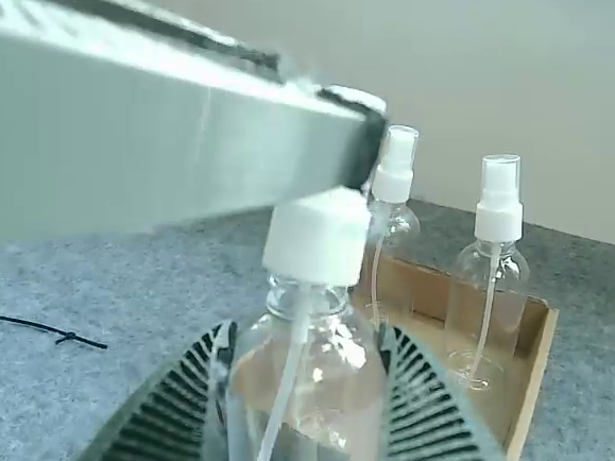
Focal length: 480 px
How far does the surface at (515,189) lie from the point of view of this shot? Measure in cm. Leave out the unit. 23.5
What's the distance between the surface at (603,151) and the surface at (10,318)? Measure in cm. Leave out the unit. 48.8
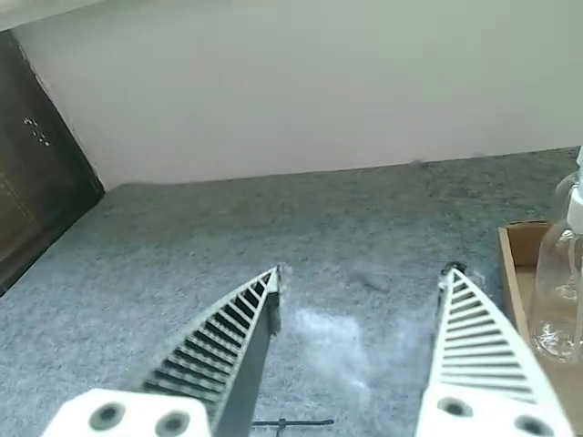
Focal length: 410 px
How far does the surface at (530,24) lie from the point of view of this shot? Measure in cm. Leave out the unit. 36.3
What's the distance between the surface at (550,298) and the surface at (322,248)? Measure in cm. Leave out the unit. 20.0
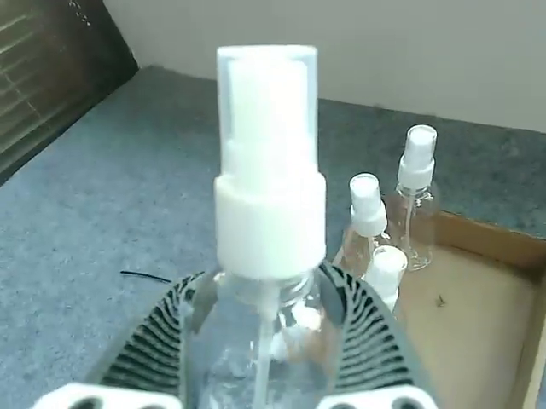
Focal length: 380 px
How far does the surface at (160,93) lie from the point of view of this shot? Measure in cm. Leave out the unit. 60.1
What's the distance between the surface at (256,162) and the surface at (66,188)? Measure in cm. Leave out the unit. 51.5
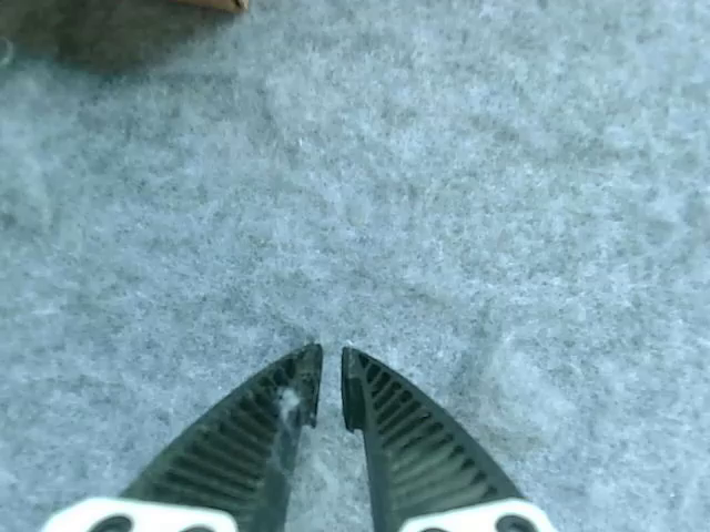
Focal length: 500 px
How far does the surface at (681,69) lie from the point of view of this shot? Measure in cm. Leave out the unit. 15.0
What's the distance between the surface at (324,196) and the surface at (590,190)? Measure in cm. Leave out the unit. 7.6
